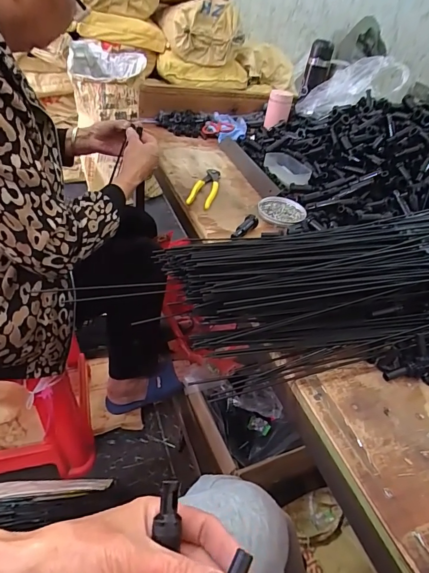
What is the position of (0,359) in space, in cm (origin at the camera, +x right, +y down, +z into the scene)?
(-37.7, 12.8, 66.3)

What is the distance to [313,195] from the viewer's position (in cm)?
75.6

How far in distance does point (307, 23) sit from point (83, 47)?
144.1 centimetres

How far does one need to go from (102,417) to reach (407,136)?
1067 millimetres

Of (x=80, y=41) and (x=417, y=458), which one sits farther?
(x=80, y=41)

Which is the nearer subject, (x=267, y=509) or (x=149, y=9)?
(x=267, y=509)

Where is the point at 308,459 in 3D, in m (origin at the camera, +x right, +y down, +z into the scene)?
(0.216, 0.395, 0.864)

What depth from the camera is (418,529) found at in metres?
0.314

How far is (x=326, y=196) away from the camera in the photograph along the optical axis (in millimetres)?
747

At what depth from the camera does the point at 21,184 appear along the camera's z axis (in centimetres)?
50.8

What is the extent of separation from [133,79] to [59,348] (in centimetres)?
147.4

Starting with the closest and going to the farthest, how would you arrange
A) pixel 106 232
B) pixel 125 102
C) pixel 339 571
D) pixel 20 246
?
pixel 20 246 < pixel 106 232 < pixel 339 571 < pixel 125 102

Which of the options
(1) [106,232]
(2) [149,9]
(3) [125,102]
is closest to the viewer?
(1) [106,232]

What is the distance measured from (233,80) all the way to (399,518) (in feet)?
6.861

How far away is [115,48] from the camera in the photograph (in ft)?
5.984

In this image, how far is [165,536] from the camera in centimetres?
23.1

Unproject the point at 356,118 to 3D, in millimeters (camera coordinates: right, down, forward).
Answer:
(331, -389, 875)

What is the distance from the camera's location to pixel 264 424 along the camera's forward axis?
95.6 centimetres

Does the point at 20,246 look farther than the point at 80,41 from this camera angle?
No

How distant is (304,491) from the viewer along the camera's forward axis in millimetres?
1036

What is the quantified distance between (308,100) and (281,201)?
0.493 metres

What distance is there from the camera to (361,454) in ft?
1.179

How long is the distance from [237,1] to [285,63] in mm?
598
